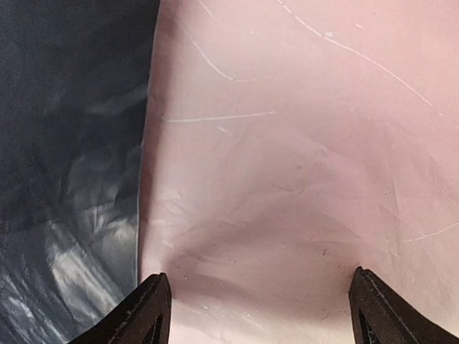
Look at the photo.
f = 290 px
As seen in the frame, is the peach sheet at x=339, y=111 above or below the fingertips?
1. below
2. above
2
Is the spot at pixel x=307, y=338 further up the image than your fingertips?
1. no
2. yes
1
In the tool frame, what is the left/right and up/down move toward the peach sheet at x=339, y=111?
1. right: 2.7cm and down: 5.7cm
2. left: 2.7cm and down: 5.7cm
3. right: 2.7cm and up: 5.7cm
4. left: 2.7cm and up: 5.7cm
3
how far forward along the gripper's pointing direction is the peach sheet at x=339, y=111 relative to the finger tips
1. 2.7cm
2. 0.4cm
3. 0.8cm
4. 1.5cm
1
